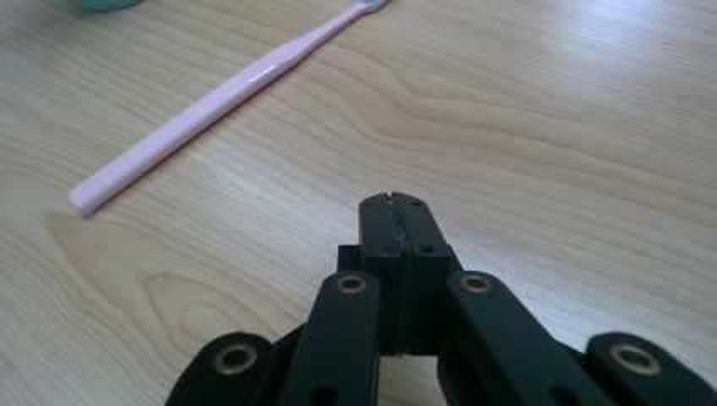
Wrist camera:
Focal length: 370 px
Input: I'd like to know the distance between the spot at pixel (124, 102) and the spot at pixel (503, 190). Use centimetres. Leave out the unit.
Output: 17.7
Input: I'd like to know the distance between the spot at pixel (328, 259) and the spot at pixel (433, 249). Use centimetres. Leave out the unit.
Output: 5.9
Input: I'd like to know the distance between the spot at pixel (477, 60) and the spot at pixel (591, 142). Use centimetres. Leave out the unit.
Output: 6.1
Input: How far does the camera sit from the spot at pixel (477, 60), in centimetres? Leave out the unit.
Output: 16.7
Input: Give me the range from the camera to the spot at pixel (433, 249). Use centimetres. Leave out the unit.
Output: 7.7
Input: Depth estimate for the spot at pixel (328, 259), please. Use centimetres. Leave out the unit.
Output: 12.9
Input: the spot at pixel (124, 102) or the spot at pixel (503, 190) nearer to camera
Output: spot at pixel (503, 190)
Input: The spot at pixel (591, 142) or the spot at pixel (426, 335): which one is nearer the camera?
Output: spot at pixel (426, 335)
